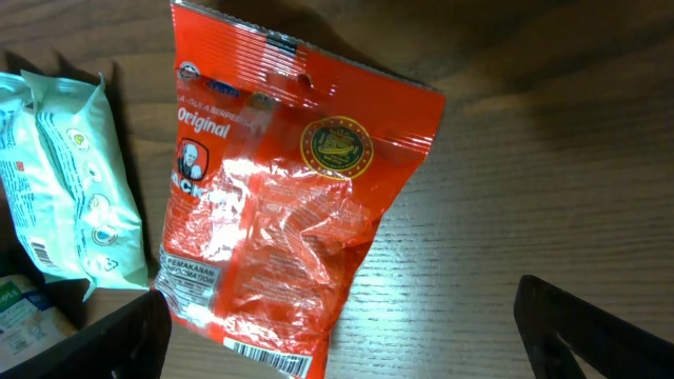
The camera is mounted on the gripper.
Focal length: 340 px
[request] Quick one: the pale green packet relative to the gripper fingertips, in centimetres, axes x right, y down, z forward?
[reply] (-14.4, -1.8, 9.5)
